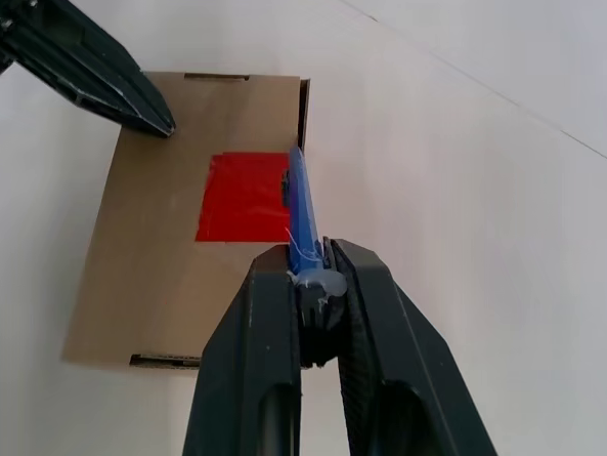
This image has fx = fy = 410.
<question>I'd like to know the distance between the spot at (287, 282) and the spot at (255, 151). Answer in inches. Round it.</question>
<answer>roughly 5 inches</answer>
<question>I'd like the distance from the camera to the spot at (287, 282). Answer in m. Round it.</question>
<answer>roughly 0.07 meters</answer>
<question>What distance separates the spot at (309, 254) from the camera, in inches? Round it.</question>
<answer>roughly 3 inches</answer>
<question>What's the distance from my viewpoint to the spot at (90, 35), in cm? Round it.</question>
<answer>roughly 16 centimeters</answer>
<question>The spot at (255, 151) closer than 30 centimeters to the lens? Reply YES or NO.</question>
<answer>YES</answer>
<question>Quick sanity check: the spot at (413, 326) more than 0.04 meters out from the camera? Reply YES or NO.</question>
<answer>YES</answer>
